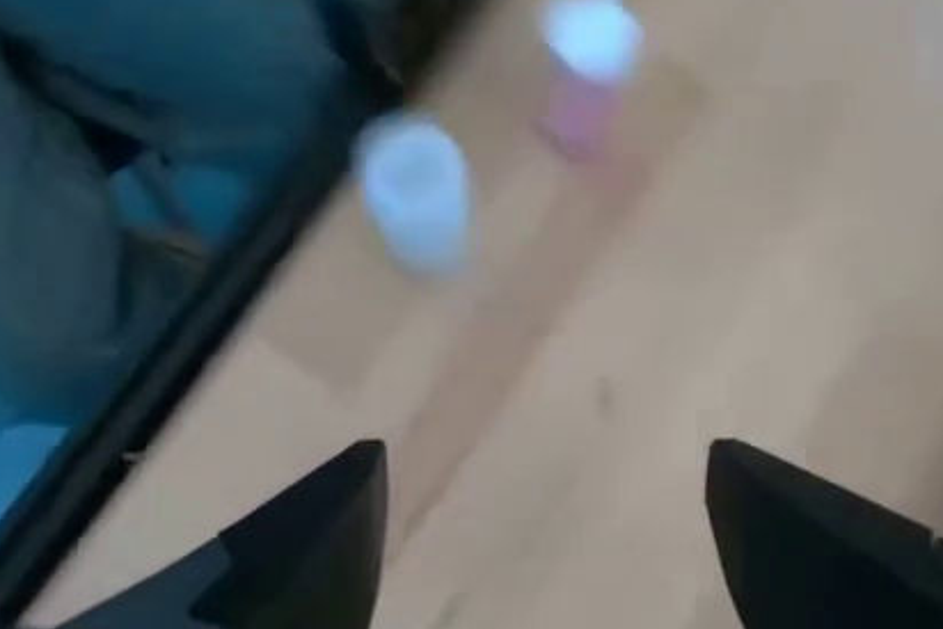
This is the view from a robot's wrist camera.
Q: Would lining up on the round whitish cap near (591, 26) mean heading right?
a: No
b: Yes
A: b: Yes
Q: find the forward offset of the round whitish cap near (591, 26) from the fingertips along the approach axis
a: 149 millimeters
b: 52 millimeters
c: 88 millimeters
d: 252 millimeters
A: a: 149 millimeters
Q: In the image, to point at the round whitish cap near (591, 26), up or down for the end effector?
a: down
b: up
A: b: up
